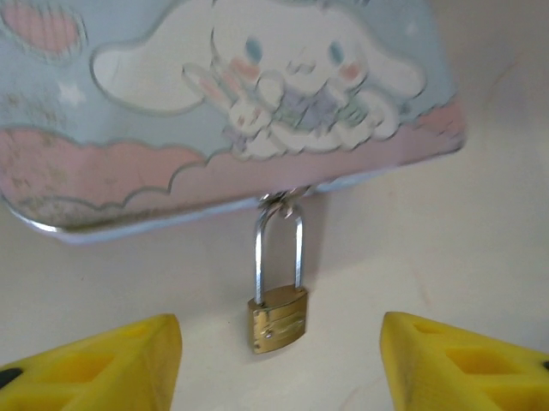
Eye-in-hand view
i need the depth for pixel (432, 384)
Give it in inches. Answer: 2.5 inches
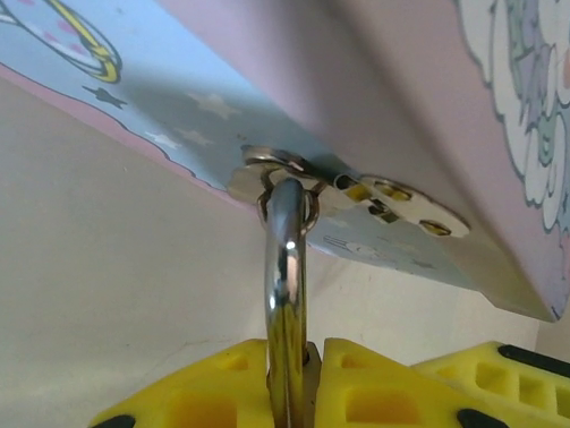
i need the depth for pixel (282, 237)
Give it in inches. Answer: 2.6 inches
